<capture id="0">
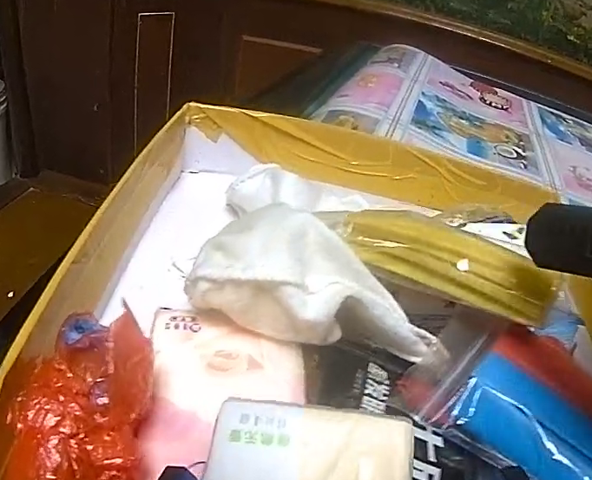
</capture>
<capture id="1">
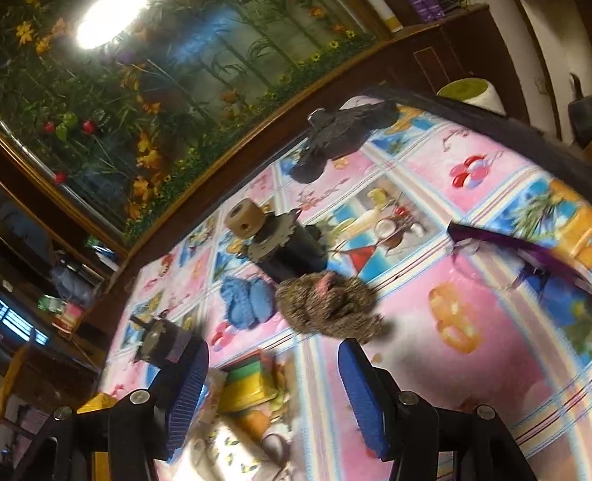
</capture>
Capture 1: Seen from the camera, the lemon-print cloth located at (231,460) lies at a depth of 14.1 centimeters.
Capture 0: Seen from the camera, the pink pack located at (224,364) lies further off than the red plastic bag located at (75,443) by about 4.7 centimeters.
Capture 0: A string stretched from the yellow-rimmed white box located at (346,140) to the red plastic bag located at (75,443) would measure 22.7 centimeters.
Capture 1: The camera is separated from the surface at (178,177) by 130.0 centimeters.
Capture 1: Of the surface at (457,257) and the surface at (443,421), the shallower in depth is the surface at (443,421).
